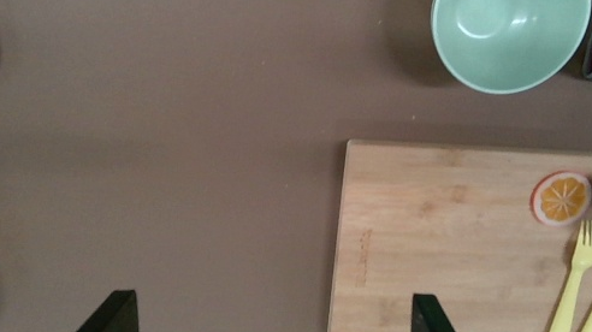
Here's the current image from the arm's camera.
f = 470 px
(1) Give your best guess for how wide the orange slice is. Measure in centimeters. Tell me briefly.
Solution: Best guess: 5.8 centimeters.
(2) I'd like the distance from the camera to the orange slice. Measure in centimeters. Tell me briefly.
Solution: Close to 44.0 centimeters.
